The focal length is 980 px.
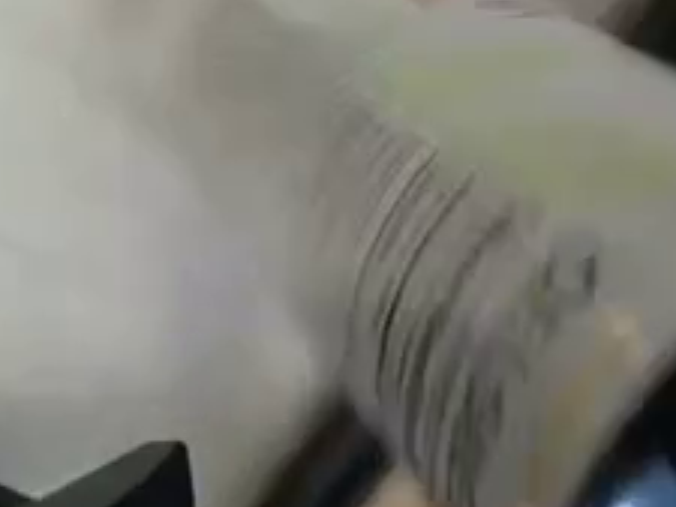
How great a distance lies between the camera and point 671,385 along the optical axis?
0.263 feet

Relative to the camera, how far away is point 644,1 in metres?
0.225

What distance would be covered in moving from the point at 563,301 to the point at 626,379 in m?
0.010

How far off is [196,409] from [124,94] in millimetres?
81

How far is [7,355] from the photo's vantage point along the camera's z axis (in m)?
0.241

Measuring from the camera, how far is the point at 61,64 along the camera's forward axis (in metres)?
0.220

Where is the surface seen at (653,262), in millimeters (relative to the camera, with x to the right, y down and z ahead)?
(28, 1, 83)

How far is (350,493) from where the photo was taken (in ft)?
0.825

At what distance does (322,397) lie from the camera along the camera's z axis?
25.4 cm

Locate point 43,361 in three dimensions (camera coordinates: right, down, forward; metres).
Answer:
(-0.070, 0.027, 0.243)

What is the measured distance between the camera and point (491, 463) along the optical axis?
9.1cm

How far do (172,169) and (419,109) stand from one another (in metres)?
0.122

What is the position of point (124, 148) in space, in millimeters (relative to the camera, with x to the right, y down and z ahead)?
(-47, -23, 227)

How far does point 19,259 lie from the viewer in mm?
234

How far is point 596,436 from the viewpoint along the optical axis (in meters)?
0.081
